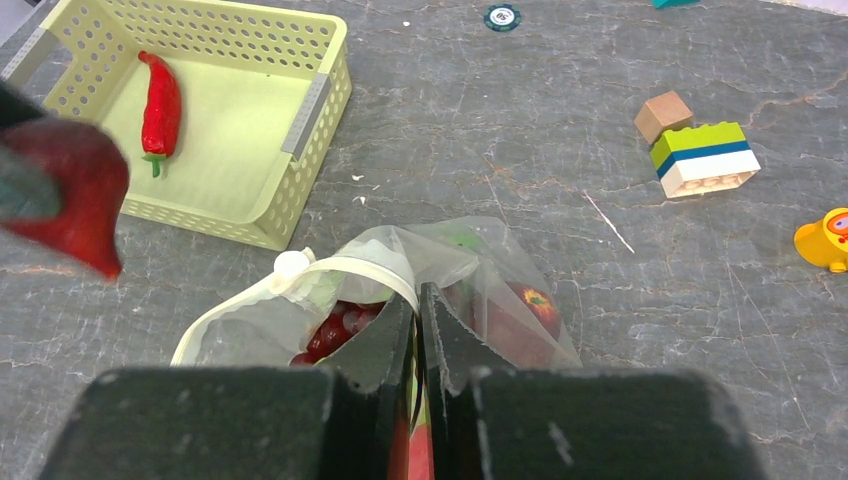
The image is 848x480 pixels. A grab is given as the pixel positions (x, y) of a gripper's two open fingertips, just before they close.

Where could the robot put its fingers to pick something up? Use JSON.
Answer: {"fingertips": [[643, 151], [748, 188]]}

